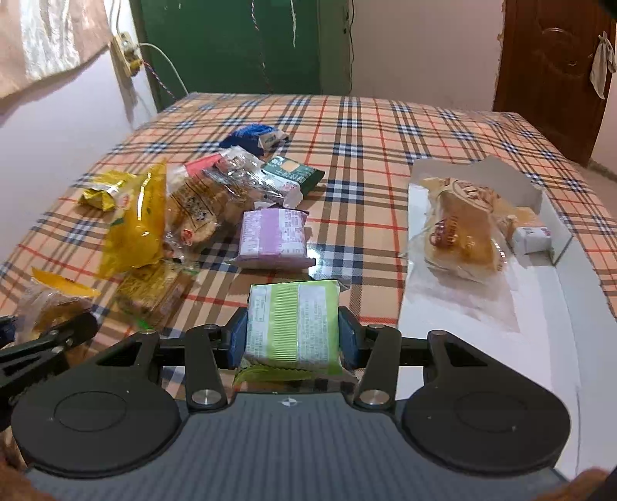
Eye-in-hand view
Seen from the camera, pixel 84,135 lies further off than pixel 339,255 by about 39.2 cm.
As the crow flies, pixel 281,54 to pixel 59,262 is 71.8 cm.
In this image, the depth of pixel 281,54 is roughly 66.0 cm.
